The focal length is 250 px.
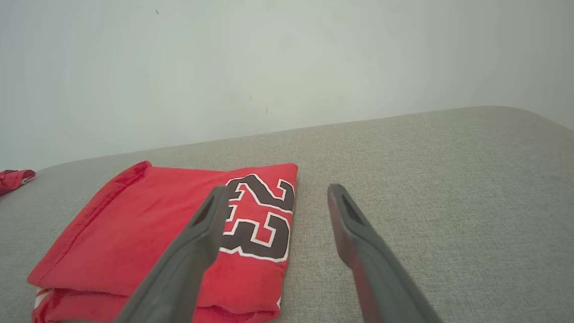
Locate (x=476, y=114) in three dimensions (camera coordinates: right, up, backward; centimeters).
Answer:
(29.9, 7.4, -39.1)

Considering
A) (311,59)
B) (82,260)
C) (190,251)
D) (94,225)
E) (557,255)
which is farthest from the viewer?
(311,59)

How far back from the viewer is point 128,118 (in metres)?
0.659

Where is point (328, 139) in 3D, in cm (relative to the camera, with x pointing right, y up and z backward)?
(6.3, 3.2, -37.8)

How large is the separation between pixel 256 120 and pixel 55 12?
510mm

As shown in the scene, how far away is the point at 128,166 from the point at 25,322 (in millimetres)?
276

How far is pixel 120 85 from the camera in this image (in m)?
0.623

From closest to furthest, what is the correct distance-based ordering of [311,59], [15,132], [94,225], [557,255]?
[557,255]
[94,225]
[311,59]
[15,132]

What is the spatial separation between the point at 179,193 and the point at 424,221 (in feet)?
0.770

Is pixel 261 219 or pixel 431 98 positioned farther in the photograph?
pixel 431 98

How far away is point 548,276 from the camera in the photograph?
0.149m

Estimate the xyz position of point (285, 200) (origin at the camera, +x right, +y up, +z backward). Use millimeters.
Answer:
(-1, -36, -227)

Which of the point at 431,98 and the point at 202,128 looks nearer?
the point at 431,98

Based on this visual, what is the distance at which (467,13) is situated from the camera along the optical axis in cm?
49.1

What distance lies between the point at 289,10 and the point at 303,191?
0.421m

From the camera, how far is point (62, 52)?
0.598 m

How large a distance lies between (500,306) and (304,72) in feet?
1.725

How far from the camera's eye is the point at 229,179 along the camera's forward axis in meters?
0.260

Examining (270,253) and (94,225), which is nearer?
(270,253)

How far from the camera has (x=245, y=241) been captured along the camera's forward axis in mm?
190

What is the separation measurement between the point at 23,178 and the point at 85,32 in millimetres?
350

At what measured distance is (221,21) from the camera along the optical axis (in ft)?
1.774

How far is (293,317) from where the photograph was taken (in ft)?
0.520
